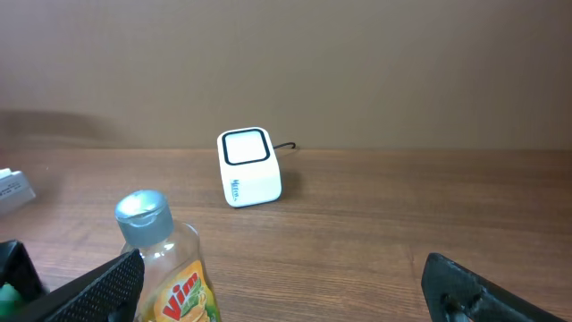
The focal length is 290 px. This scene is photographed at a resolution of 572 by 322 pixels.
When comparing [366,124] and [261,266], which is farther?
[366,124]

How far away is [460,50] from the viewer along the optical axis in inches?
19.59

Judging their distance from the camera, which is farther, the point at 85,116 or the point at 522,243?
the point at 85,116

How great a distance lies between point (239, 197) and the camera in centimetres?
44.5

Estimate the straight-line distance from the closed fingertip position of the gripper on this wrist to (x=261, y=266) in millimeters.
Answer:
264

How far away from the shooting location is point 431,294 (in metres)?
0.090

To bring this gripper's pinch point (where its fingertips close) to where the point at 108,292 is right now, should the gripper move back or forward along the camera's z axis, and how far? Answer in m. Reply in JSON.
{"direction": "back", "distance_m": 0.018}

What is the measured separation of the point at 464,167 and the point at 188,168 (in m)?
0.521

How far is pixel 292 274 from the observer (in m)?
0.328

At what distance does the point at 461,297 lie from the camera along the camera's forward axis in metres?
0.075

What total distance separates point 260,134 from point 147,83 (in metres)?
0.327

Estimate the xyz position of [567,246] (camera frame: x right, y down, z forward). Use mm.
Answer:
(327, 99, 332)

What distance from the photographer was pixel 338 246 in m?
0.360

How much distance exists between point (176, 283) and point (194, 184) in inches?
14.12

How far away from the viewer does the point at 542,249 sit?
33.0 cm

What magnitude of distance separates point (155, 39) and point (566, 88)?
2.517 feet

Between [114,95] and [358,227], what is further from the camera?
[114,95]

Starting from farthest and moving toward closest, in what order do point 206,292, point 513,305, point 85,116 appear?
point 85,116 > point 206,292 > point 513,305

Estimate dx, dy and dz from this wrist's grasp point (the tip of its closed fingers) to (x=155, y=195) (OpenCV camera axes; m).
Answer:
(-0.082, -0.012, 0.090)

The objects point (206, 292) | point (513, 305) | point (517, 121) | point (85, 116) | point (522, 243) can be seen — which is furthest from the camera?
point (85, 116)

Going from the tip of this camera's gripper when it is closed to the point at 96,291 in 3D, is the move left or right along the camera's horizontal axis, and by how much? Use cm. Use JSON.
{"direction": "left", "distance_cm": 4.6}

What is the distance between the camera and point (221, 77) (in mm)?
605

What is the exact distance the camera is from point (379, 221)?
398 mm

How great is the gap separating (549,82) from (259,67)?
0.514 metres

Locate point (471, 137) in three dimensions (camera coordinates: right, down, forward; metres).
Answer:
(0.367, -0.045, 0.561)

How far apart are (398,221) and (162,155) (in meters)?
0.523

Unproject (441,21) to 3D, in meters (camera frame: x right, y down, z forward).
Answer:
(0.266, -0.233, 0.484)
